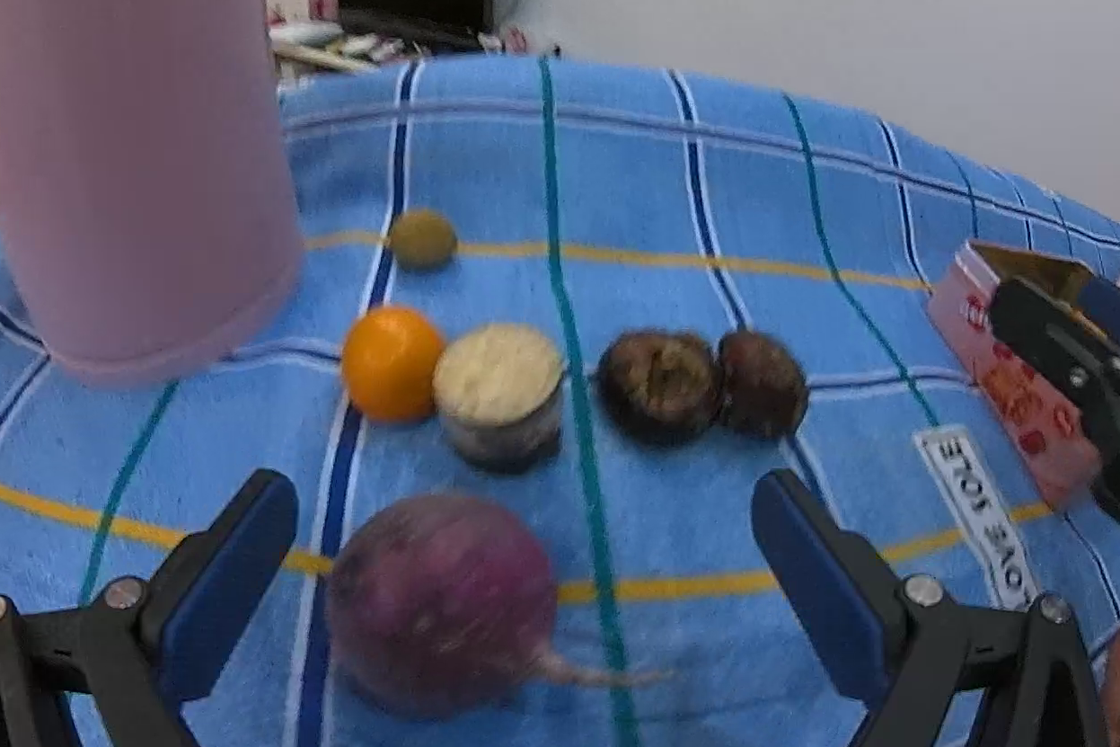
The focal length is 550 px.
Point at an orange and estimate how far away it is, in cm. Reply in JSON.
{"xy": [391, 346], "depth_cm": 16.2}
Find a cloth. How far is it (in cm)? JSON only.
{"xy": [615, 200], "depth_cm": 26.4}
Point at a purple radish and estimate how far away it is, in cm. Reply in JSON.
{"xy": [440, 609], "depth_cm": 9.0}
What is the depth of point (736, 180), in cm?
27.8
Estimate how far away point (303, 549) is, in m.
0.131
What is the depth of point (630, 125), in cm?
27.7
